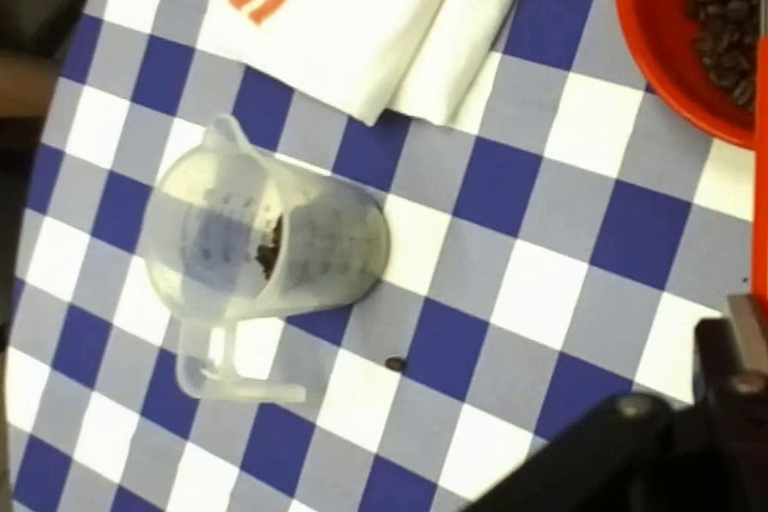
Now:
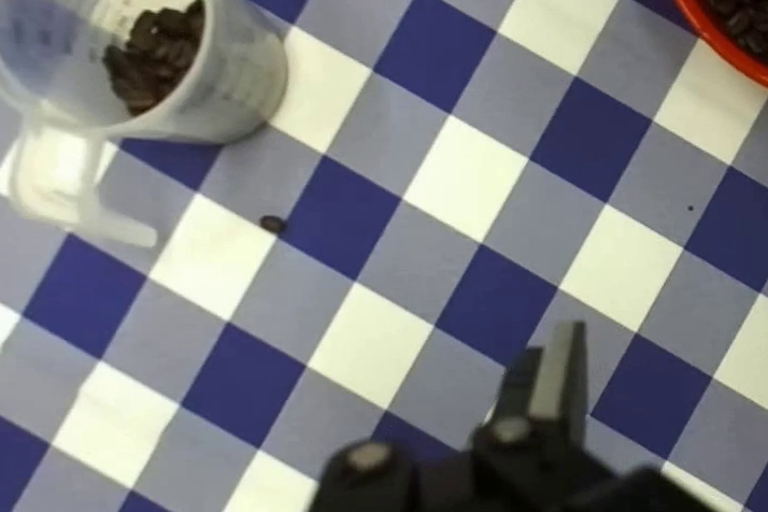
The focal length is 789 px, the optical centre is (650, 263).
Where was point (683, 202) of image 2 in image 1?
[737, 276]
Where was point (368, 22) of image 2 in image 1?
[442, 175]
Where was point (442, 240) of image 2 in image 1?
[528, 353]
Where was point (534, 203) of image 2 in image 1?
[599, 304]
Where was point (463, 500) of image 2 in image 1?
on the gripper
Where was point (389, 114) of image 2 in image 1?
[469, 250]
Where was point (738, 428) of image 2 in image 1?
out of view
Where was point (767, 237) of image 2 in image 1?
out of view
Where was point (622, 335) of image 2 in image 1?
hidden
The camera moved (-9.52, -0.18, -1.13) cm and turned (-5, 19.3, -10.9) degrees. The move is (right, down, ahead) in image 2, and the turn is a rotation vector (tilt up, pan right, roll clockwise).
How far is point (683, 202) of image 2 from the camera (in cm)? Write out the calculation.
In image 1: (737, 276)
Lens distortion: small
With the camera's turn undone = (737, 276) rotated by (5, -19.3, 10.9) degrees = (472, 197)
Disparity in x = 472 − 683 = -211 px
Pixels from centre = 472 − 650 = -178 px
Depth = (focal length × move right − pixels from centre × move ahead) / disparity = (789 × (-9.52) − (-178) × (-1.13)) / (-211) = (-7511.28 − 201.14) / (-211) = -7712.42 / (-211) = 36.6 cm
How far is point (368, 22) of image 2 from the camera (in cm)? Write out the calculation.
In image 1: (442, 175)
Lens distortion: small
With the camera's turn undone = (442, 175) rotated by (5, -19.3, 10.9) degrees = (145, 10)
Disparity in x = 145 − 368 = -223 px
Pixels from centre = 145 − 650 = -505 px
Depth = (focal length × move right − pixels from centre × move ahead) / disparity = (789 × (-9.52) − (-505) × (-1.13)) / (-223) = (-7511.28 − 570.65) / (-223) = -8081.93 / (-223) = 36.2 cm
